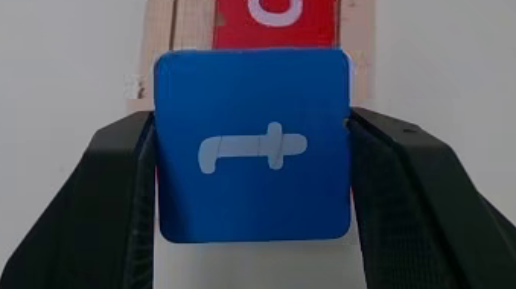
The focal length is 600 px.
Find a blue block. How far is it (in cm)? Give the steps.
Pixel: (251, 136)
Opposite edges: (251, 51), (255, 241)
Apparent size = √((255 - 251)² + (241 - 51)²) = 190 px
Real size ≈ 3.0 cm
Distance from the camera = focal length × real size / apparent size = 600 × 3.0 / 190 = 9.5 cm
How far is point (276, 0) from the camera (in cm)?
14.9
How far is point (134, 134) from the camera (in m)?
0.09
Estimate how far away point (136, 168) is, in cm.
7.8
